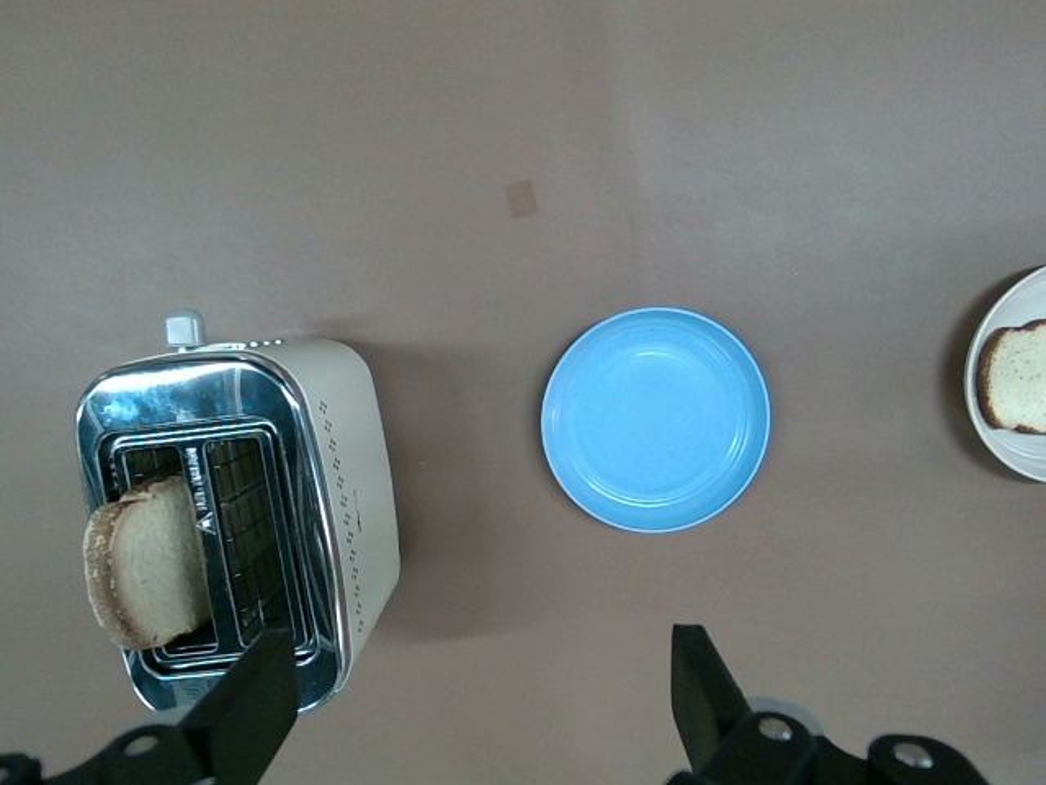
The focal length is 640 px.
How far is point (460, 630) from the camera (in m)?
0.60
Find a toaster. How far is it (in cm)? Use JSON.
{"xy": [267, 424], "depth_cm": 39.0}
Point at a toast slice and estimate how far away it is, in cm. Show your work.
Location: (143, 547)
Endpoints: (133, 488), (156, 645)
Size in the image = √((156 - 133)² + (645 - 488)²) = 159 px
True size ≈ 9.7 cm
Depth = focal length · true size / size in the image = 640 · 9.7 / 159 = 39.0 cm
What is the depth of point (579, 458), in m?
0.57
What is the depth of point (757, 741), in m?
0.10
